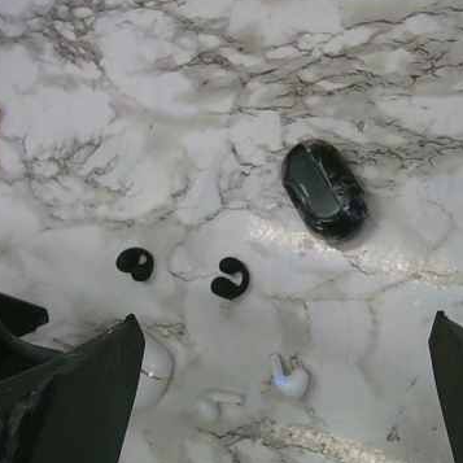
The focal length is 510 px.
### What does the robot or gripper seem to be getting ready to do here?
Picking up or sorting earbuds

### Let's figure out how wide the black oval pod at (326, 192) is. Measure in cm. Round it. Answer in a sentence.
The width of the black oval pod at (326, 192) is 4 centimetres.

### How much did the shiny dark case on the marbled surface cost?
The photo can't tell me what the case cost.

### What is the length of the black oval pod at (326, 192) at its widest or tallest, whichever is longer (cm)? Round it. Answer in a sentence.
The real-world length of the black oval pod at (326, 192) comes to approximately 7 centimetres.

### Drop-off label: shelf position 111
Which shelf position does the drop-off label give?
Shelf position 111

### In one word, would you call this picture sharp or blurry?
Blurry

